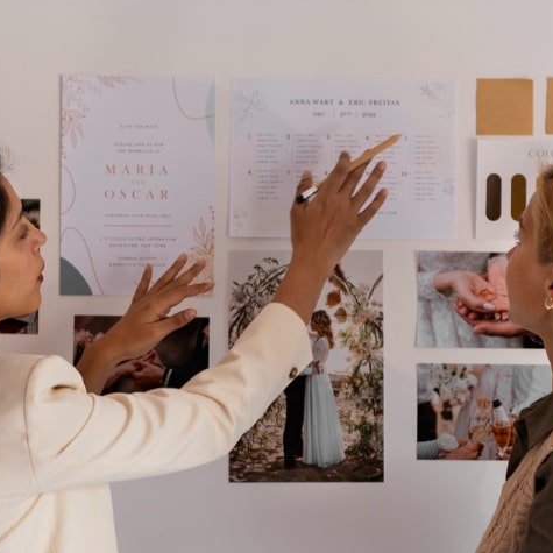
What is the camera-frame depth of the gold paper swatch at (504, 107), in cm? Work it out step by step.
Edge pixels: (475, 107), (534, 107)
Actual span across the view ≈ 9.6 cm
Apparent span = 534 - 475 = 59 px
Focal length ≈ 1500 px
Distance from the camera = focal length · actual span / apparent span = 1500 · 9.6 / 59 = 244.1 cm
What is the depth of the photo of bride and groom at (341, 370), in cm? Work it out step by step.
Edge pixels: (279, 256), (279, 482)
Actual span across the view ≈ 36.8 cm
Apparent span = 482 - 256 = 226 px
Distance from the camera = focal length · actual span / apparent span = 1500 · 36.8 / 226 = 244.2 cm
